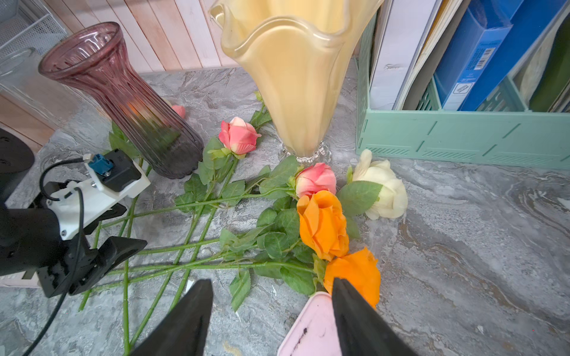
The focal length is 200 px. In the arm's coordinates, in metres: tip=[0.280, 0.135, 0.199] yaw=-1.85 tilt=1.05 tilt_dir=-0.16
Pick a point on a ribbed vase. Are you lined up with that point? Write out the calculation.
Ribbed vase: at (123, 101)
Spot straight below the gripper: (304, 303)
Offset right in the picture ≈ -0.210 m
Offset up in the picture ≈ 0.208 m
Picture right, in the arm's axes = (cos(yaw), sin(yaw)) = (cos(-1.85), sin(-1.85)) = (-0.276, -0.961)
Picture up, in the arm's axes = (-sin(yaw), cos(yaw)) = (0.961, -0.276)
Move = offset right × picture right + offset up × picture up = -0.210 × (-0.276, -0.961) + 0.208 × (0.961, -0.276) = (0.258, 0.144) m
New position = tip + move = (0.280, 0.135) + (0.258, 0.144) = (0.538, 0.279) m
Length of the move = √(0.258² + 0.144²) = 0.295 m
Lined up (within 0.02 m)? 0.295 ≥ 0.02, so no
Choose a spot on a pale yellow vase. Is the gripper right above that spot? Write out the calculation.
Pale yellow vase: at (296, 76)
Spot straight below the gripper: (304, 303)
Offset right in the picture ≈ 0.018 m (measured in the arm's xy plane; from this camera angle, the point appears left of the landing spot)
Offset up in the picture ≈ 0.151 m
Picture right, in the arm's axes = (cos(yaw), sin(yaw)) = (cos(-1.85), sin(-1.85)) = (-0.276, -0.961)
Picture up, in the arm's axes = (-sin(yaw), cos(yaw)) = (0.961, -0.276)
Move = offset right × picture right + offset up × picture up = 0.018 × (-0.276, -0.961) + 0.151 × (0.961, -0.276) = (0.140, -0.059) m
New position = tip + move = (0.280, 0.135) + (0.140, -0.059) = (0.420, 0.076) m
Length of the move = √(0.140² + (-0.059)²) = 0.152 m
Lined up (within 0.02 m)? 0.152 ≥ 0.02, so no
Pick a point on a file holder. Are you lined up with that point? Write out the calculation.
File holder: at (462, 142)
Spot straight below the gripper: (304, 303)
Offset right in the picture ≈ 0.225 m
Offset up in the picture ≈ 0.172 m
Picture right, in the arm's axes = (cos(yaw), sin(yaw)) = (cos(-1.85), sin(-1.85)) = (-0.276, -0.961)
Picture up, in the arm's axes = (-sin(yaw), cos(yaw)) = (0.961, -0.276)
Move = offset right × picture right + offset up × picture up = 0.225 × (-0.276, -0.961) + 0.172 × (0.961, -0.276) = (0.103, -0.264) m
New position = tip + move = (0.280, 0.135) + (0.103, -0.264) = (0.383, -0.129) m
Length of the move = √(0.103² + (-0.264)²) = 0.283 m
Lined up (within 0.02 m)? 0.283 ≥ 0.02, so no
